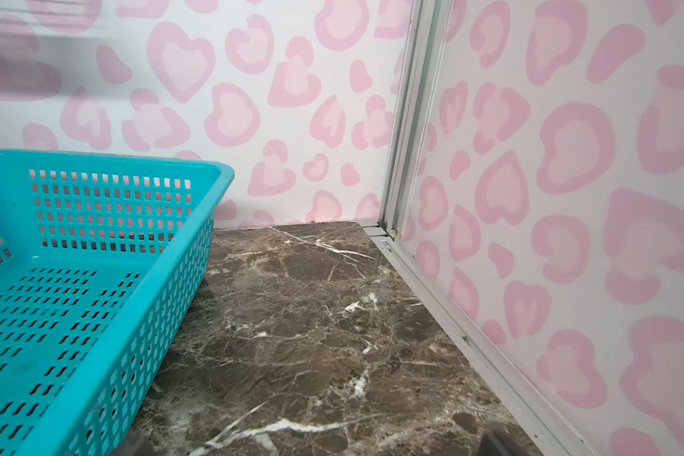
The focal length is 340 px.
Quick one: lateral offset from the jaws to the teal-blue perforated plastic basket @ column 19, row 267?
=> 12.2 inches left
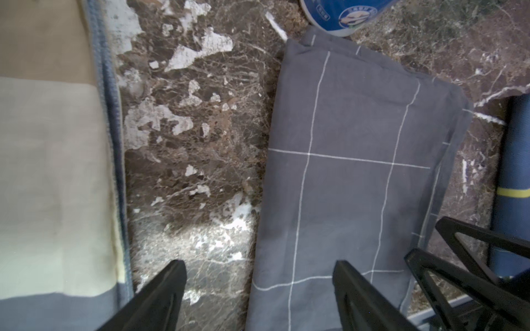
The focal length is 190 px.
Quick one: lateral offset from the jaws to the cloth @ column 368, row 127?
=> 3.3 inches right
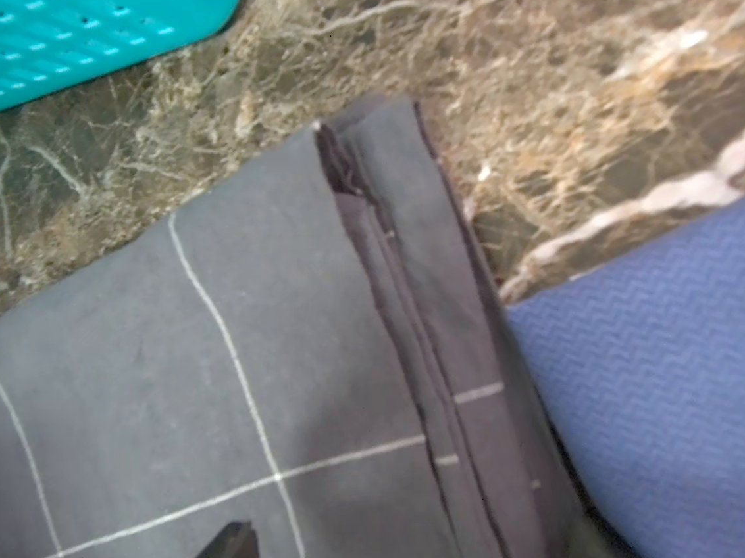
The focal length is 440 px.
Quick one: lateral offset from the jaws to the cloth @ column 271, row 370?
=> 1.3 inches left
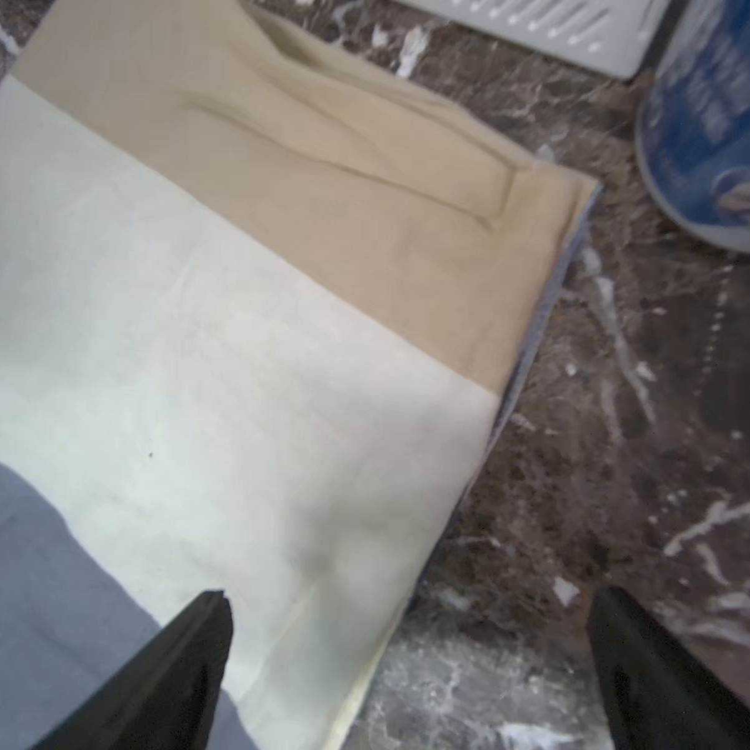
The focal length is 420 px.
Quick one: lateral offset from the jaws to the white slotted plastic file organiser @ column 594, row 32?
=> 2.1 inches right
